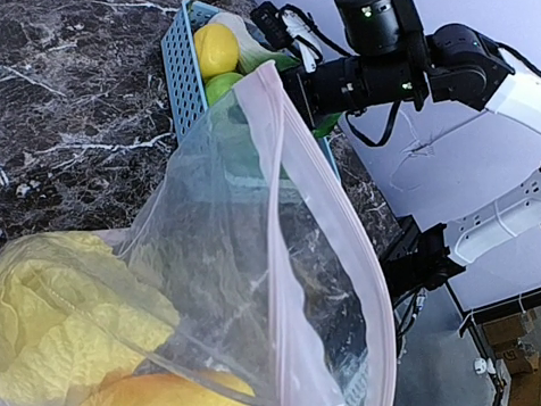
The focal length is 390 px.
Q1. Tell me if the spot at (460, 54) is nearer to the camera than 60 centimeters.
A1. yes

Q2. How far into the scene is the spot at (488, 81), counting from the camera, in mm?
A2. I'd say 313 millimeters.

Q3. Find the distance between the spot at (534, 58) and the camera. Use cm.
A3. Roughly 57.5 centimeters from the viewpoint.

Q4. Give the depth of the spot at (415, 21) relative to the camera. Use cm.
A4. Somewhere near 30.7 centimeters.

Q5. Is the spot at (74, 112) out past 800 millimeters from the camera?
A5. no

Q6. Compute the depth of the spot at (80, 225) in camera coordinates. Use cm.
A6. I'd say 36.3 centimeters.

